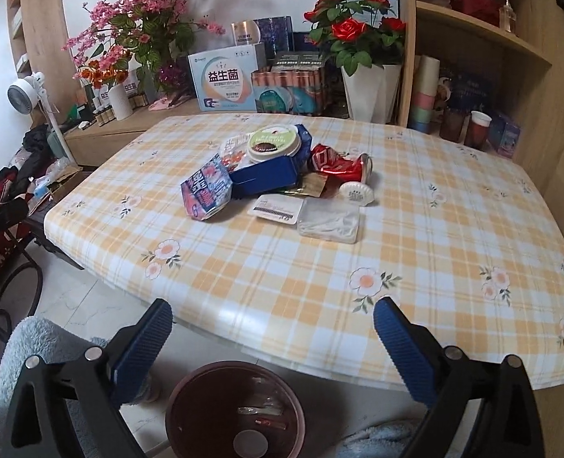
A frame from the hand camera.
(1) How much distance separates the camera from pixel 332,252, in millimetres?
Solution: 312
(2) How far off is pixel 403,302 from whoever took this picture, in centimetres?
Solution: 25.2
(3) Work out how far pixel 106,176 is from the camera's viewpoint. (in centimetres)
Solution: 52.0
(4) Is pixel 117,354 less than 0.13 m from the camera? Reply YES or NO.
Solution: YES
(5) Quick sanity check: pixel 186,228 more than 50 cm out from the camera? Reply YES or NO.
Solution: NO
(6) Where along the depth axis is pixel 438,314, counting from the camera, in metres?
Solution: 0.235
